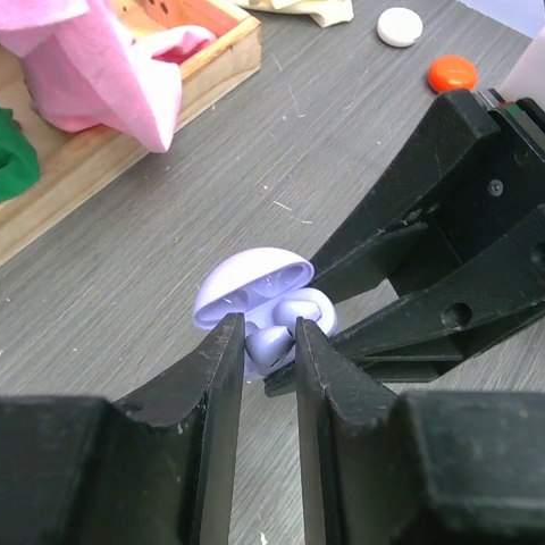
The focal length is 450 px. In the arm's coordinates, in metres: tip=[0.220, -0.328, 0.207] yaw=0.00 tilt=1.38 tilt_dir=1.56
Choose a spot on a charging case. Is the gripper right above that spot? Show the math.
Charging case: pixel (257, 278)
Going straight down, the gripper lands at: (256, 424)
Error right in the picture: about -0.004 m
Error up in the picture: about 0.016 m
Picture right, in the arm's axes = (cos(yaw), sin(yaw)) = (cos(0.00), sin(0.00)) = (1.000, 0.000)
Picture up, in the arm's axes = (-sin(yaw), cos(yaw)) = (0.000, 1.000)
Move = error right * picture right + error up * picture up = -0.004 * (1.000, 0.000) + 0.016 * (0.000, 1.000) = (-0.004, 0.016) m
Goal = tip + move = (0.220, -0.328) + (-0.004, 0.016) = (0.216, -0.312) m
Length of the move = sqrt((-0.004)^2 + 0.016^2) = 0.016 m
Lined up (within 0.02 m)? 0.016 < 0.02, so yes
